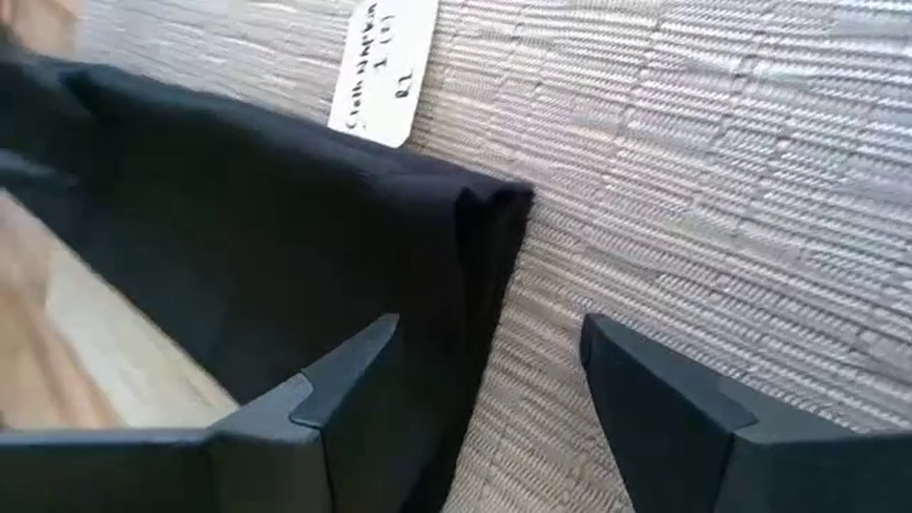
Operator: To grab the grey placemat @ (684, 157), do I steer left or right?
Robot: right
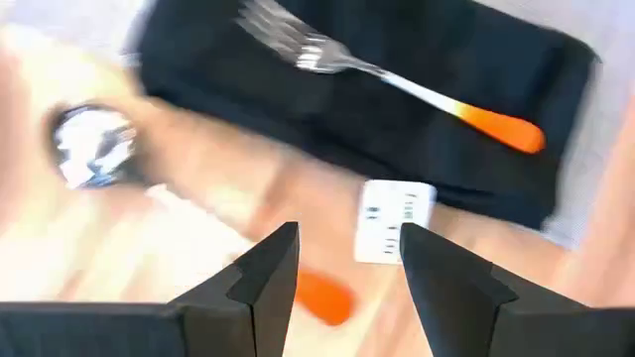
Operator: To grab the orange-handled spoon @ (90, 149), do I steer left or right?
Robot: left
